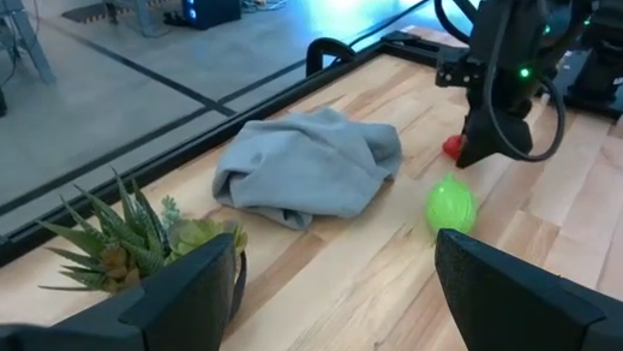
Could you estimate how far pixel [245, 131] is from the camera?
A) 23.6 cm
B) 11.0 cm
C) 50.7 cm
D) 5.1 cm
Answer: C
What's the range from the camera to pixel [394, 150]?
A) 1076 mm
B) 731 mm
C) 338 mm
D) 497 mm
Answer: D
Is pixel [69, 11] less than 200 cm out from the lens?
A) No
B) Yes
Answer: A
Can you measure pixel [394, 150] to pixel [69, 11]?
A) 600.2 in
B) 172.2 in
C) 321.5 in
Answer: B
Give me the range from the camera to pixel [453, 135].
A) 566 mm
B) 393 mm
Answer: A
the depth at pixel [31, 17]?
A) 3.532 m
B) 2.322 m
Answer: A
